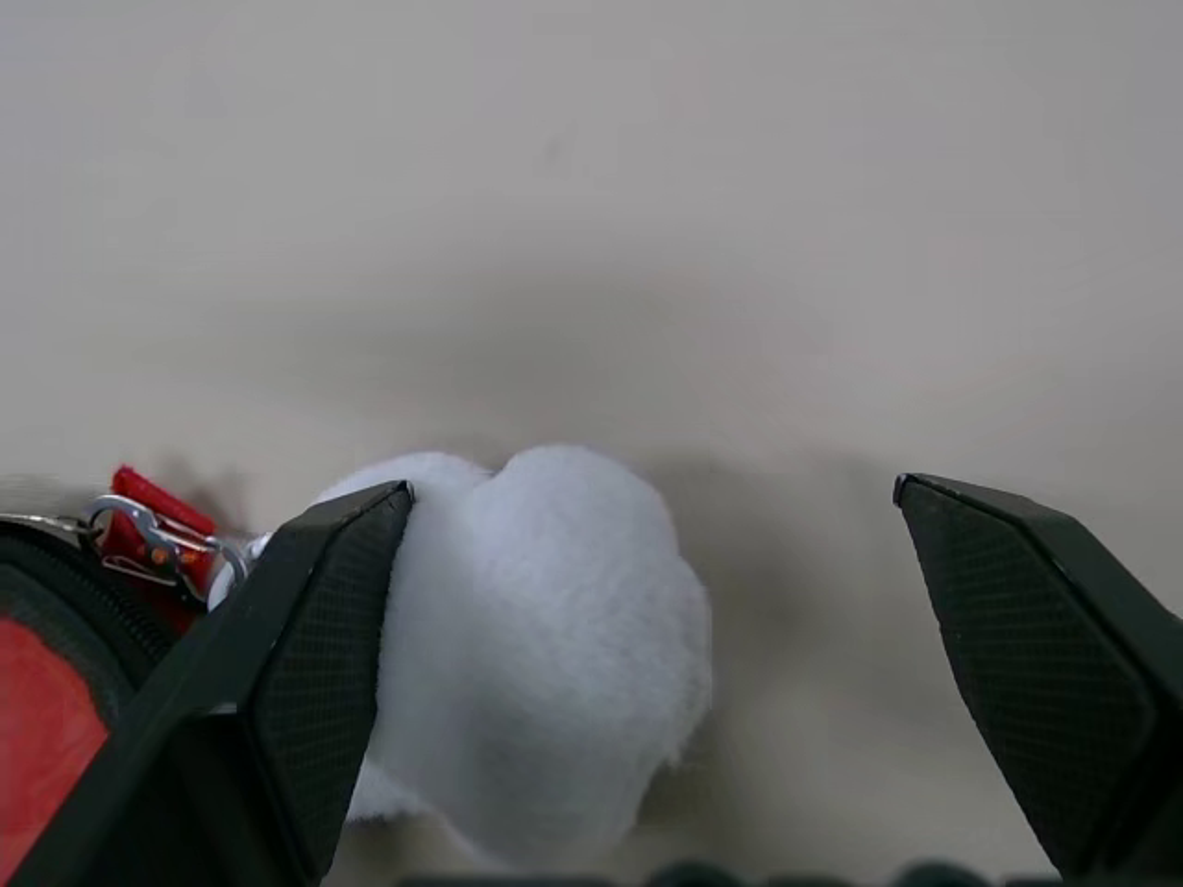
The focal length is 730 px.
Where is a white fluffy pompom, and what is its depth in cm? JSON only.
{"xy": [538, 631], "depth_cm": 8.8}
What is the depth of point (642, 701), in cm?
9.0
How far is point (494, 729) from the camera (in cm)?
8.0
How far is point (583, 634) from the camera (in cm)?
9.1
